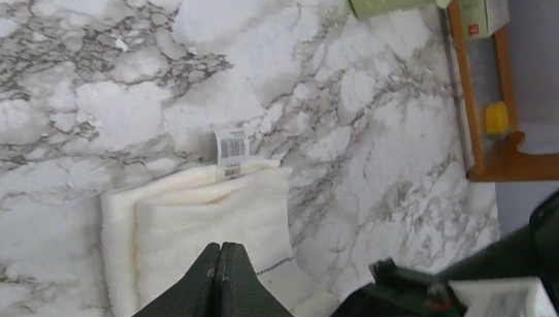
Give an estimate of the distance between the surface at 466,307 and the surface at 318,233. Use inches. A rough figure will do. approximately 8 inches
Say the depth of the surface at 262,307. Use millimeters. approximately 87 millimeters
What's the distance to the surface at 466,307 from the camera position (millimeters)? approximately 225 millimeters
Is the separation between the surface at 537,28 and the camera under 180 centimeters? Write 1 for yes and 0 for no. 1
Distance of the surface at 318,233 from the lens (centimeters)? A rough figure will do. approximately 41 centimeters
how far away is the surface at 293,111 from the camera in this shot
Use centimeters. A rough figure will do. approximately 39 centimeters
